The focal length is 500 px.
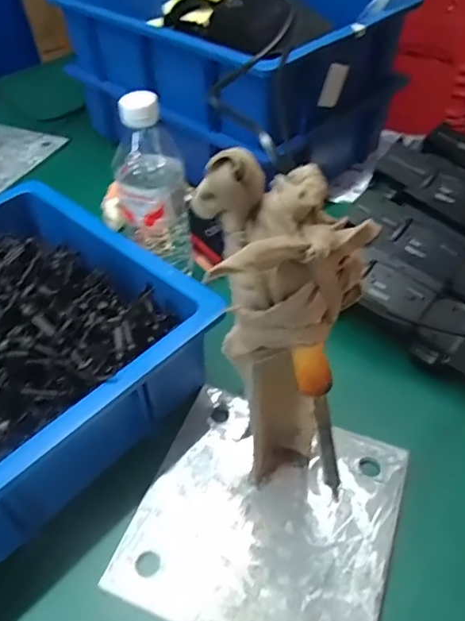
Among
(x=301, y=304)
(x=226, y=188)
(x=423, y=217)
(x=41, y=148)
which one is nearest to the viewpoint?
(x=226, y=188)

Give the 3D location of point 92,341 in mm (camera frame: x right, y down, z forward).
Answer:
(-117, 25, 417)

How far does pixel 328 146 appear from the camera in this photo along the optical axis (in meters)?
0.71

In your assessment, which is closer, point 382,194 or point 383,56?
point 382,194

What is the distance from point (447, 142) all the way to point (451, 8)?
4.552 ft

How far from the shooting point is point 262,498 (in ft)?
1.35

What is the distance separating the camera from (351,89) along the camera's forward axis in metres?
0.67

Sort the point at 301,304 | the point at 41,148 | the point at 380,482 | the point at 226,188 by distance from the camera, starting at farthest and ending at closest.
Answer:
the point at 41,148 > the point at 380,482 > the point at 301,304 > the point at 226,188

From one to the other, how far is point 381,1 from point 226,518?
24.28 inches

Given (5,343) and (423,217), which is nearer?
(5,343)

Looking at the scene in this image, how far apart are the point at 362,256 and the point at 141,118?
0.26m

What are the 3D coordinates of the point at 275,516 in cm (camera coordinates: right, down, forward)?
(3.5, 16.5, 40.6)

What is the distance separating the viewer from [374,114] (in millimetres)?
738

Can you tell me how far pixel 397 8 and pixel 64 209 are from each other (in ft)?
1.52

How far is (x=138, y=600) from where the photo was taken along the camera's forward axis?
1.214 feet

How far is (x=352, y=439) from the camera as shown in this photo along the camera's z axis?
0.45 metres

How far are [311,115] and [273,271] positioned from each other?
0.46 meters

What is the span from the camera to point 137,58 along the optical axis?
66.9cm

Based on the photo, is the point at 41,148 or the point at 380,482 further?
the point at 41,148

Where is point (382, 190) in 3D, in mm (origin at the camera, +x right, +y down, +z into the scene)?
(173, -138, 586)

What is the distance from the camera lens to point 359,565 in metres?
0.38

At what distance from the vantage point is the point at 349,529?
40.2 centimetres

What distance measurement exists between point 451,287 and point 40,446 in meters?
0.41
